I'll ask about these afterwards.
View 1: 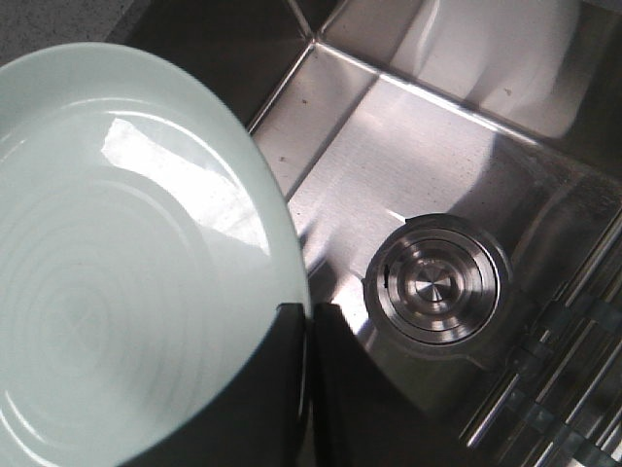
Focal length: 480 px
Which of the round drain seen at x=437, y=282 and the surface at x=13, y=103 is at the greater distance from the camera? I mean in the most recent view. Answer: The round drain seen at x=437, y=282.
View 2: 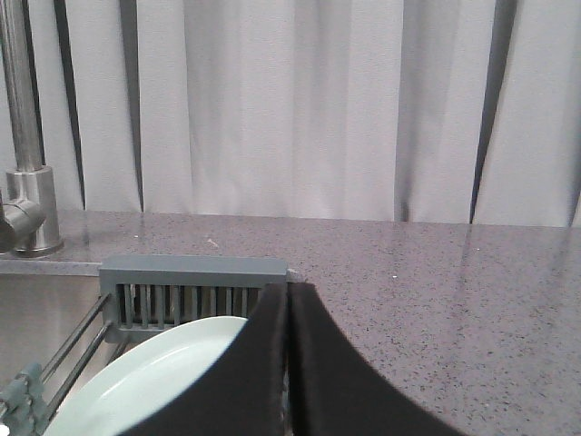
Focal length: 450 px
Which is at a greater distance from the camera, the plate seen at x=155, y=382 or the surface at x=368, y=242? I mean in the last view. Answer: The surface at x=368, y=242.
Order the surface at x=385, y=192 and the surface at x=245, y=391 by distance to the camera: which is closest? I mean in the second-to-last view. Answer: The surface at x=245, y=391.
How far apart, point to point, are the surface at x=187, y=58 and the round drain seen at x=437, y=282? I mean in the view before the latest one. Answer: 12.0 inches.
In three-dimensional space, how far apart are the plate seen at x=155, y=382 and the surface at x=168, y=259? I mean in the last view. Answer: 5.6 inches.
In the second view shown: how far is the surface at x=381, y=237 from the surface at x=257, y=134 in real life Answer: 8.6 inches.
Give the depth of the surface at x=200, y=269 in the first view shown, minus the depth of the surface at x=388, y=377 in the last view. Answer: -6.6 inches.
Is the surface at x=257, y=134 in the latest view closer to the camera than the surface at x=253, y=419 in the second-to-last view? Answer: No.
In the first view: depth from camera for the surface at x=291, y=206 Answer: 20.2 inches.
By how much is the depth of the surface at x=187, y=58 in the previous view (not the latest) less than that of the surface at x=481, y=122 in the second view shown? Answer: 7.0 inches.
